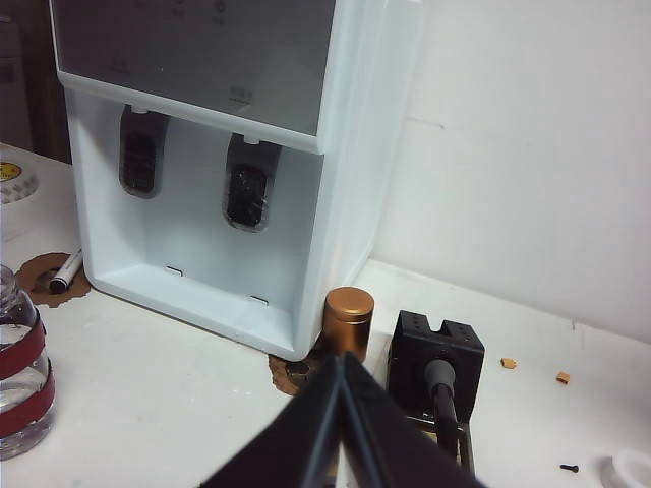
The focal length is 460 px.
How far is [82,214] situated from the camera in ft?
1.467

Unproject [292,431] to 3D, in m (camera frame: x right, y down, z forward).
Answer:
(-0.006, 0.031, 0.077)

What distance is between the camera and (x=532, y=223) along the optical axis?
56.2 cm

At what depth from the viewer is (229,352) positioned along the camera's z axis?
1.435 feet

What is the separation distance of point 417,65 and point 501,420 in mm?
383

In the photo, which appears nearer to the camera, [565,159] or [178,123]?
[178,123]

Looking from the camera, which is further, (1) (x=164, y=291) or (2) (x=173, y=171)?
(1) (x=164, y=291)

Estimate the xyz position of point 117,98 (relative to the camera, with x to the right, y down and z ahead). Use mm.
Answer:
(-168, -114, 366)

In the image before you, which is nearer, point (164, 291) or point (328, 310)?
point (328, 310)

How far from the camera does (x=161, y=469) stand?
326 mm

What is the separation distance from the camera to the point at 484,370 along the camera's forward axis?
0.477 metres

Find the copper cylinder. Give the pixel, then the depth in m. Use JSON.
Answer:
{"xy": [348, 321], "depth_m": 0.421}

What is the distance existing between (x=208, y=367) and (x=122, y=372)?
7.0 cm

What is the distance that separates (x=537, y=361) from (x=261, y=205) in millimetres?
345

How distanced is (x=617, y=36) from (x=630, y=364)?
35.3 centimetres

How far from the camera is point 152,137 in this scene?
0.392 metres

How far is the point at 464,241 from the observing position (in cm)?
60.0

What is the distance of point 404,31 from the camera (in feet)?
1.372
